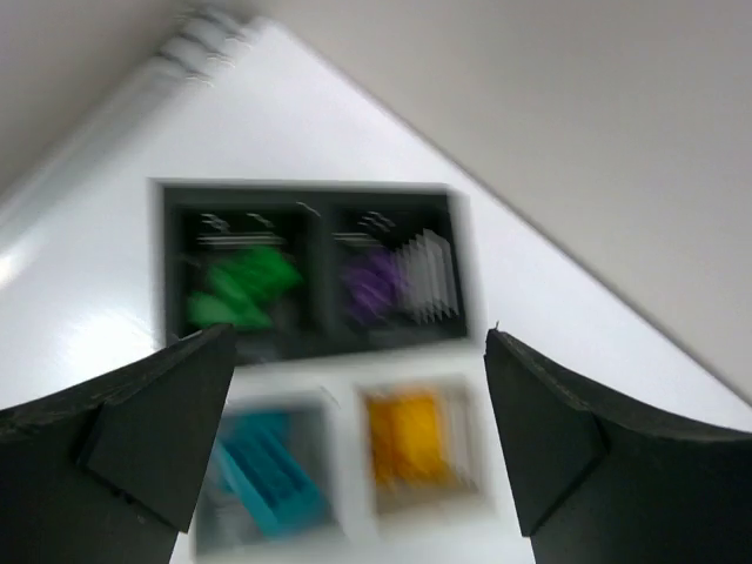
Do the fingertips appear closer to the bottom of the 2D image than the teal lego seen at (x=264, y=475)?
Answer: No
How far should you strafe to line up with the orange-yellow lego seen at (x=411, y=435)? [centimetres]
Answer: Right 3 cm
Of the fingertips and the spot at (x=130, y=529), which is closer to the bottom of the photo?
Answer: The spot at (x=130, y=529)
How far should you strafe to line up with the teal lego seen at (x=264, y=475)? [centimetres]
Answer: Left 6 cm
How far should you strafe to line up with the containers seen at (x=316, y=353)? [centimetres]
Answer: Left 3 cm
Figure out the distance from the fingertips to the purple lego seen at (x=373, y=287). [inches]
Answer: 8 in
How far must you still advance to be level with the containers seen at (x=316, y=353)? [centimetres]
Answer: 6 cm
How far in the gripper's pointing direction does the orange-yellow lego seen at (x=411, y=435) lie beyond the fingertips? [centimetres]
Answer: 4 cm
